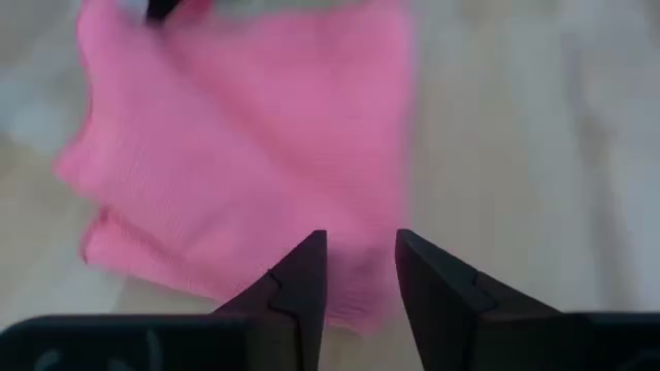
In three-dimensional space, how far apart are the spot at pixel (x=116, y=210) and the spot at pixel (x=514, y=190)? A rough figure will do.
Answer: It comes to 17 cm.
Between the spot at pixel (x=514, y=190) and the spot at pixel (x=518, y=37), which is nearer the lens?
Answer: It looks like the spot at pixel (x=514, y=190) is nearer.
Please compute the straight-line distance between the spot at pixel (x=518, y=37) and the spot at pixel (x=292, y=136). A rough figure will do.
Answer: Estimated: 15 cm.
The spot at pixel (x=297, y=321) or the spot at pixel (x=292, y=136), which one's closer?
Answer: That would be the spot at pixel (x=297, y=321).
